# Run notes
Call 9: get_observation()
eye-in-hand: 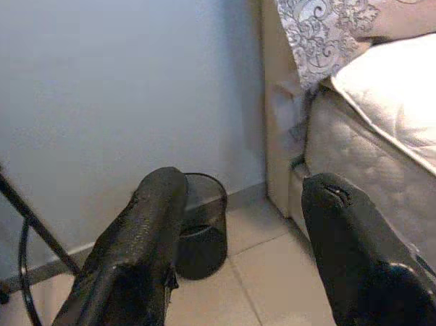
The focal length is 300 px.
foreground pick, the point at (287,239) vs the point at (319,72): point at (319,72)
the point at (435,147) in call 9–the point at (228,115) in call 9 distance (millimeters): 499
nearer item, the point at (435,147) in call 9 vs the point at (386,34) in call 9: point at (435,147) in call 9
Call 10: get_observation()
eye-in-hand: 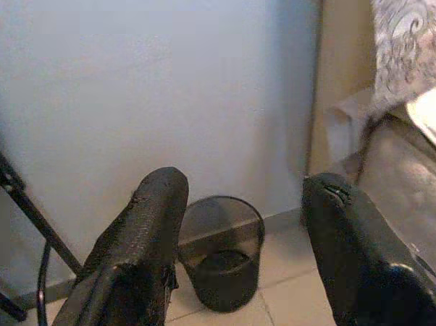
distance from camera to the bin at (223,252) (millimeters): 884
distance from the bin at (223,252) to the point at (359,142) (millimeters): 513
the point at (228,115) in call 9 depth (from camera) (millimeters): 824
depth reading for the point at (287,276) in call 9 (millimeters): 824
